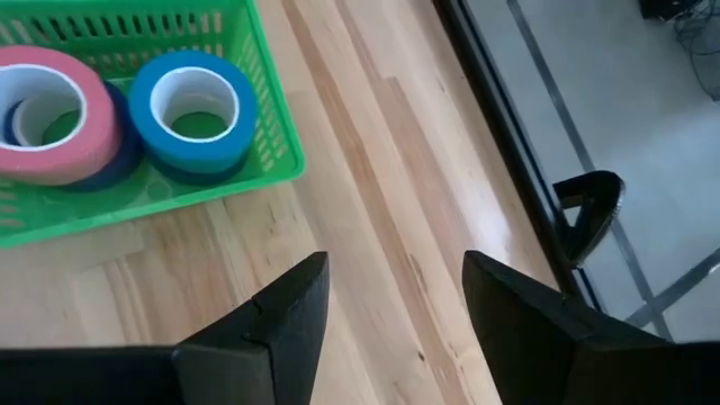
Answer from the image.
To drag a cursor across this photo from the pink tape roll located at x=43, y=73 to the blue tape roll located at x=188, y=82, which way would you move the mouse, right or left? right
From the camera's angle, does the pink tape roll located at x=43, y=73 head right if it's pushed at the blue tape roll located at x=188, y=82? yes
